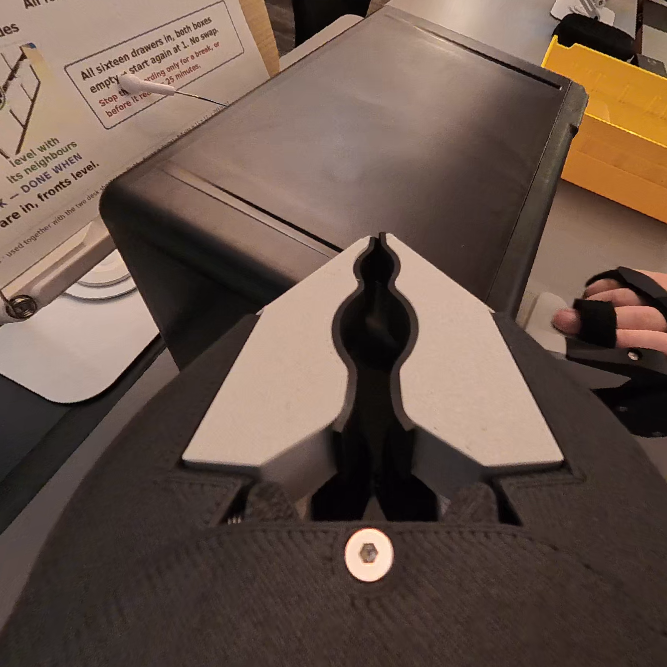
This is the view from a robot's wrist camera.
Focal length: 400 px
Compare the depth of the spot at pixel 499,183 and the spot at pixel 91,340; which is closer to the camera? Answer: The spot at pixel 499,183
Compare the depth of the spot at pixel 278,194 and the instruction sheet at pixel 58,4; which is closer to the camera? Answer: The spot at pixel 278,194
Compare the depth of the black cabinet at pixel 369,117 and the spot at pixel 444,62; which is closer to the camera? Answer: The black cabinet at pixel 369,117
